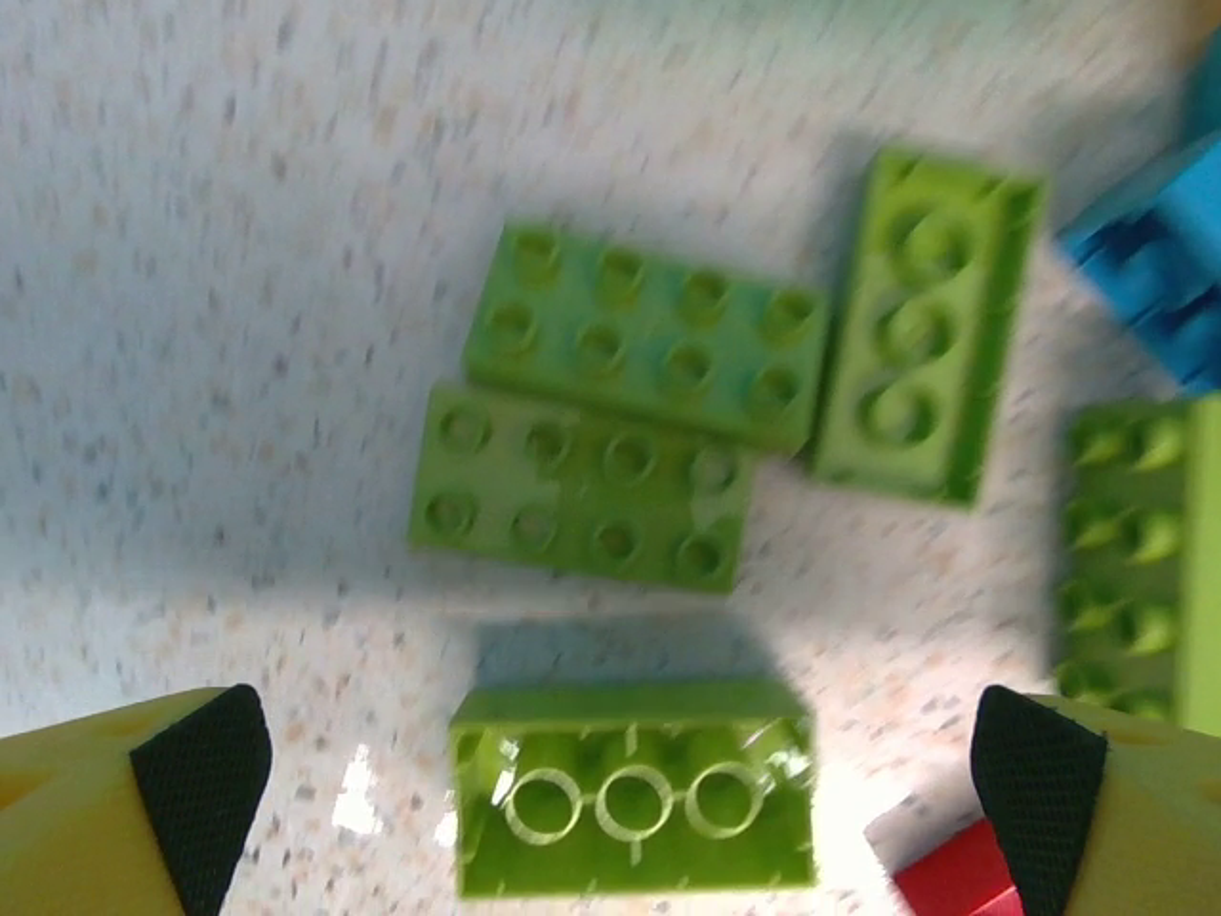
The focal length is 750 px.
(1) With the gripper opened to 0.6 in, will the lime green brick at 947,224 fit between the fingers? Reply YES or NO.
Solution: NO.
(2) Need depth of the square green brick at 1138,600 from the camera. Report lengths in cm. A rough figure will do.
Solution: Close to 13 cm.
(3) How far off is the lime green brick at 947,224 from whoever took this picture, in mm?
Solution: The depth is 139 mm.
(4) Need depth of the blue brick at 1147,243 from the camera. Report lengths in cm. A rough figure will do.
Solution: 13 cm.
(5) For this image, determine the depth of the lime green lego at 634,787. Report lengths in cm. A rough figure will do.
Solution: Around 14 cm.
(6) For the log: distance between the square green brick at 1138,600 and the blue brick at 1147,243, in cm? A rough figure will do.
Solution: It's about 6 cm.
